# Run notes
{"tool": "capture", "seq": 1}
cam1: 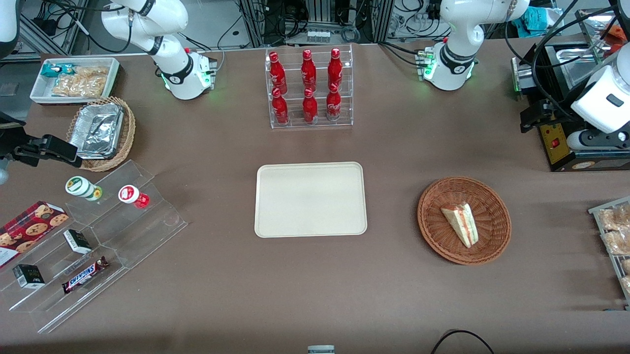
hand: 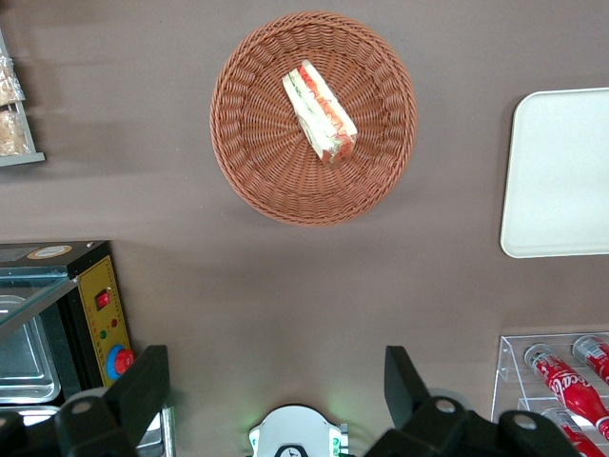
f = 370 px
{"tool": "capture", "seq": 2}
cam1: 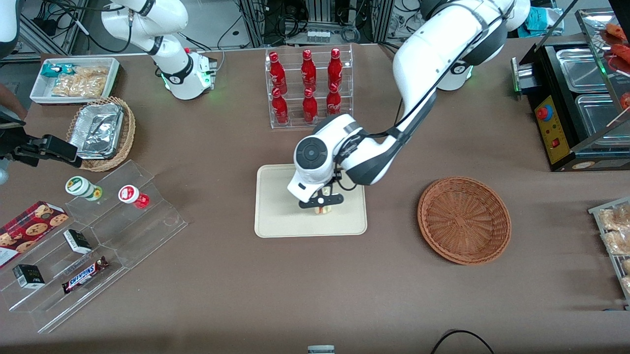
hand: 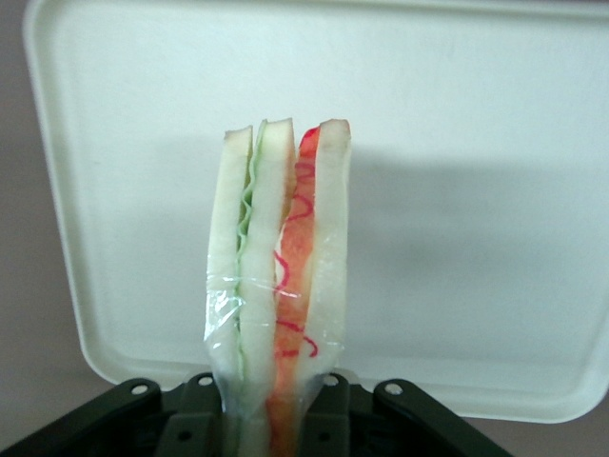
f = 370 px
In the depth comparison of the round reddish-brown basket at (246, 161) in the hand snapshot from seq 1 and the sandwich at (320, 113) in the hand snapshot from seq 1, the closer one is the sandwich.
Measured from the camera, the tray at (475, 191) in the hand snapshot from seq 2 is 0.23 m away.
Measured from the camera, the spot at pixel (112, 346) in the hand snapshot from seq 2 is 0.28 m away.
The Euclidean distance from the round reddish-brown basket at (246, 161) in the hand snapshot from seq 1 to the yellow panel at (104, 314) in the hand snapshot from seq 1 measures 0.35 m.
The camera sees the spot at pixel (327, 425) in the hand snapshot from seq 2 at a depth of 0.09 m.
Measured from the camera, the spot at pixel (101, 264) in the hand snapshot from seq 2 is 0.26 m away.
